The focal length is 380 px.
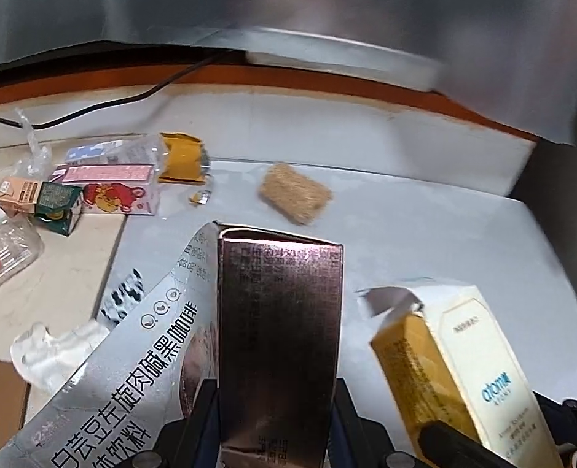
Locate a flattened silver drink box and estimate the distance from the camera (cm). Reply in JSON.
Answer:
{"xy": [121, 389], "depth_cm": 13.0}

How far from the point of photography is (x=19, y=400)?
238mm

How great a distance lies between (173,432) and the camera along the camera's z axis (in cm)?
8.2

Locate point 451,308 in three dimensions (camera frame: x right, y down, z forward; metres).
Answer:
(0.067, 0.028, 0.143)

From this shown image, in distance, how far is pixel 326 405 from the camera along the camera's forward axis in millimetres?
96

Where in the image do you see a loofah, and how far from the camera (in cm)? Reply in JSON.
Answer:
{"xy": [293, 191], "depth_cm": 42.9}

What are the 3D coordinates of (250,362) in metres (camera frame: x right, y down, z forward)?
(-0.010, 0.034, 0.096)

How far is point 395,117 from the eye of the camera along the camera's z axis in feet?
1.575

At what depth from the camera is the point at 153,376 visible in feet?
0.449

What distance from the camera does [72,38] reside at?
0.327 m

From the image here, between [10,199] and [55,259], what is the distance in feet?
0.295

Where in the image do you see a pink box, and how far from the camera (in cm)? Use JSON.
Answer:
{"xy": [115, 186], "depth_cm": 39.2}

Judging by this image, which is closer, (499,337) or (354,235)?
(499,337)

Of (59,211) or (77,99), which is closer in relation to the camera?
(59,211)

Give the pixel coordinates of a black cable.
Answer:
[97,107]

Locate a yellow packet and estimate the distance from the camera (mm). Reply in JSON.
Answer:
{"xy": [182, 156], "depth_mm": 443}

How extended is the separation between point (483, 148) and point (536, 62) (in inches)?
6.83

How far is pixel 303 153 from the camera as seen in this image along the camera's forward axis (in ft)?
1.707

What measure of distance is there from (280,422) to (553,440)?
13.6 centimetres

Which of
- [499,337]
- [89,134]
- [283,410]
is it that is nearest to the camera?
[283,410]

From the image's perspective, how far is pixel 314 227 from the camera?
0.445 m

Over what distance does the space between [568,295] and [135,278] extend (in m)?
0.556

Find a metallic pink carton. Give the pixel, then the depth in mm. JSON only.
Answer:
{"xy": [278, 322], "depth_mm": 97}
